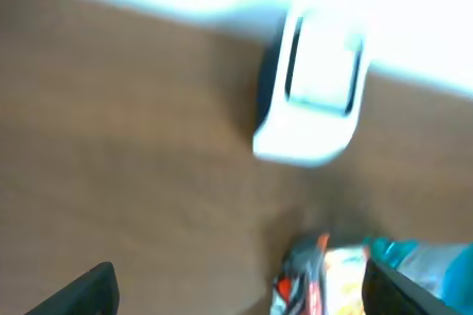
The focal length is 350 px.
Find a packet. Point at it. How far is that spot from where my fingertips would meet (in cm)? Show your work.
Where the fingertips would meet: at (240, 279), depth ≈ 9.5 cm
Packet: at (297, 295), depth ≈ 30.3 cm
Forward = object depth − fingertip depth = 30.3 − 9.5 = 20.8 cm
Right of the fingertips ≈ 4.9 cm
Down from the fingertips ≈ 8.8 cm
Distance = √(forward² + right² + down²) = √(20.8² + 4.9² + 8.8²) = 23.1 cm
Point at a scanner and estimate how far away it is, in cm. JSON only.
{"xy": [315, 88], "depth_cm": 31.6}
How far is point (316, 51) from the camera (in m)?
0.316
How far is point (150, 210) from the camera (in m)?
0.306
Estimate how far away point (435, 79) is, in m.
0.477
